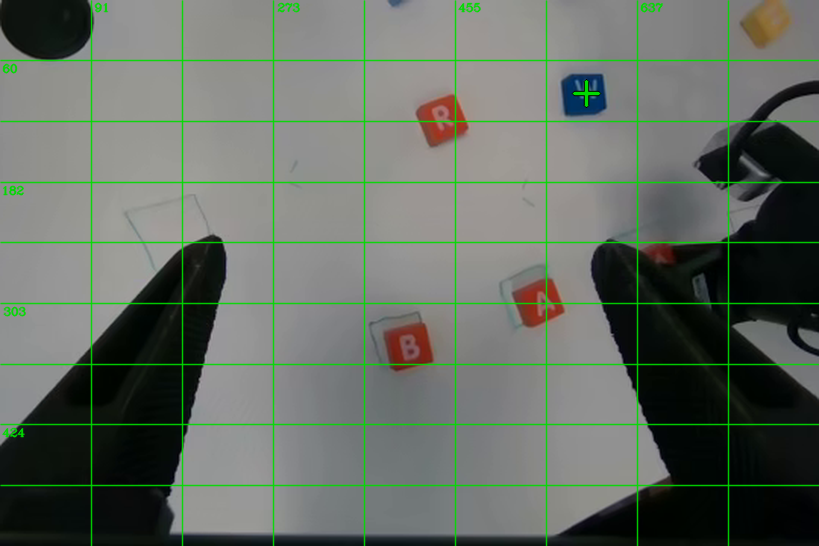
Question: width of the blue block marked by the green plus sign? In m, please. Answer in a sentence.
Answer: The breadth of the blue block marked by the green plus sign is about 0.036 m.

